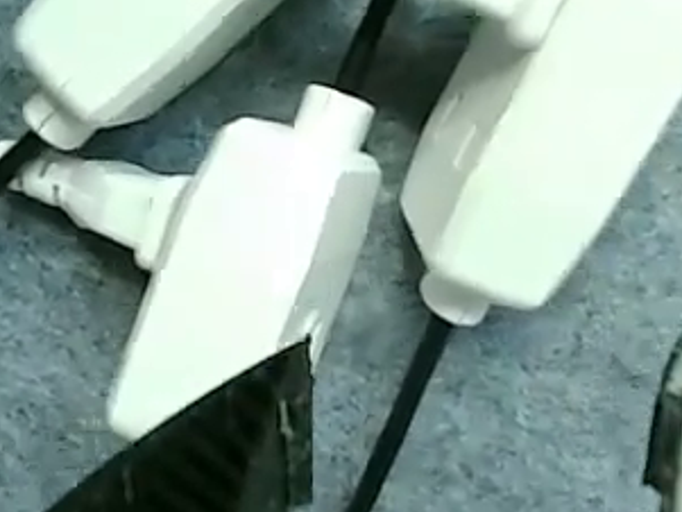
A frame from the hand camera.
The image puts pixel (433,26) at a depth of 0.15 m.
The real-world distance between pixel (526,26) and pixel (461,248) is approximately 0.03 m.
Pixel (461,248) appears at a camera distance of 0.13 m.
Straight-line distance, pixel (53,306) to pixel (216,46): 0.05 m.
